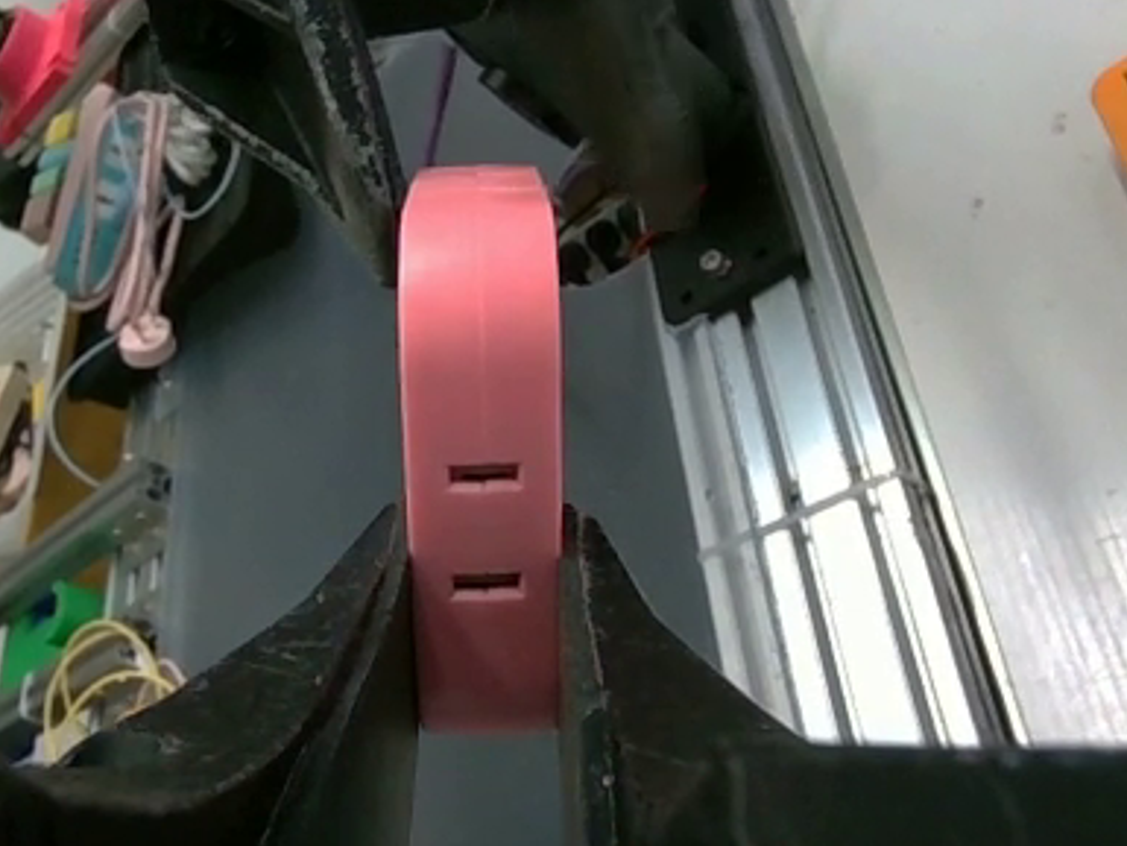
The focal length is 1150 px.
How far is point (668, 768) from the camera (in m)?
0.070
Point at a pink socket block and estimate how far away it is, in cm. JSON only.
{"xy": [484, 364], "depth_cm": 11.7}
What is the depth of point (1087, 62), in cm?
43.1
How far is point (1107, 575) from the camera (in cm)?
35.6
